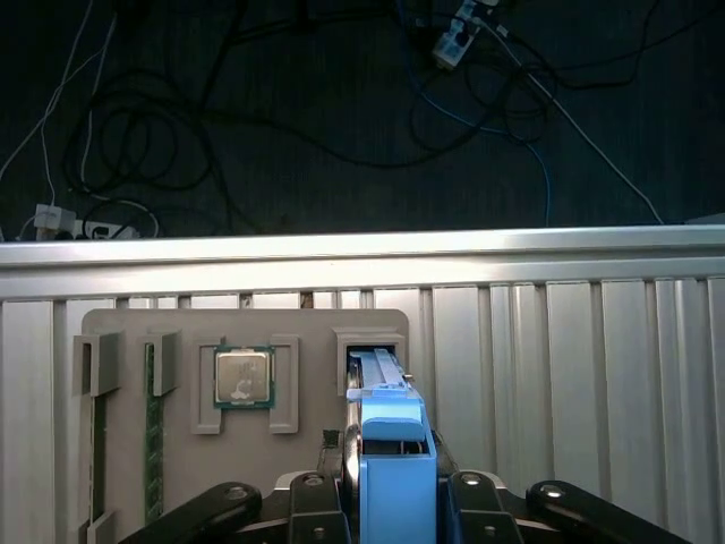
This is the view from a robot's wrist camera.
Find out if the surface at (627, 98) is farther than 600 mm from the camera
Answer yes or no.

yes

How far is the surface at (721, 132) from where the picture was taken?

1177 mm.

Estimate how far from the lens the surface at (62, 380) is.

The camera is 284 mm from the surface at (62, 380).

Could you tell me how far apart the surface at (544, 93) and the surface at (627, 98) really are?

Looks like 224 mm.

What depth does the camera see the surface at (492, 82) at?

It's about 1156 mm away.

